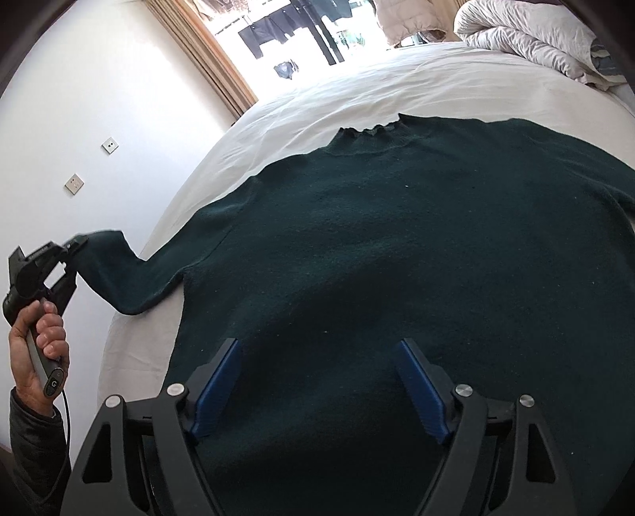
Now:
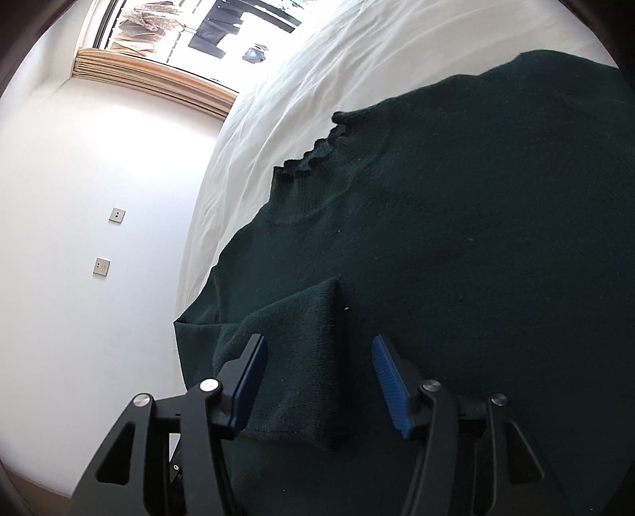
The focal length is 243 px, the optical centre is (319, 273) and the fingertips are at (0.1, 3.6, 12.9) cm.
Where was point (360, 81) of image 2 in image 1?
[414, 107]
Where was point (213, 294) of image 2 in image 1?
[243, 194]
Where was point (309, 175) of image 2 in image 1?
[373, 136]
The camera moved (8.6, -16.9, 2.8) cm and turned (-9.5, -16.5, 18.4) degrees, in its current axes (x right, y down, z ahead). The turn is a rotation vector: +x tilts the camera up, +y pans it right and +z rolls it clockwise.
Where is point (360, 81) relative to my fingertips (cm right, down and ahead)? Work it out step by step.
In image 1: (414, 107)
Lens distortion: too large to triangulate
Depth by eye ≈ 18.9 cm
Right of the camera ≈ 4.3 cm
Down from the camera ≈ -19.7 cm
From the fingertips = (right, down, depth) - fingertips = (4.3, -19.7, 18.9) - (0.1, 3.6, 12.9) = (4.2, -23.3, 6.0) cm
Would the fingertips close on that exact spot? no
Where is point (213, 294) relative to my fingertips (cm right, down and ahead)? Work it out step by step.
In image 1: (243, 194)
Lens distortion: small
With the camera's turn undone = (243, 194) rotated by (9.5, 16.5, -18.4) degrees = (285, 171)
Disparity in y = 171 - 294 = -123 px
Pixels from centre = 171 - 273 = -102 px
Depth = (focal length × move down - pixels from centre × move ahead) / disparity = (243 × (-16.9) - (-102) × 2.8) / (-123) = (-4106.7 - (-285.6)) / (-123) = -3821.1 / (-123) = 31.1 cm
Right of the camera ≈ -14.6 cm
Down from the camera ≈ 2.9 cm
From the fingertips = (right, down, depth) - fingertips = (-14.6, 2.9, 31.1) - (0.1, 3.6, 12.9) = (-14.7, -0.7, 18.2) cm
Would the fingertips close on that exact spot? no
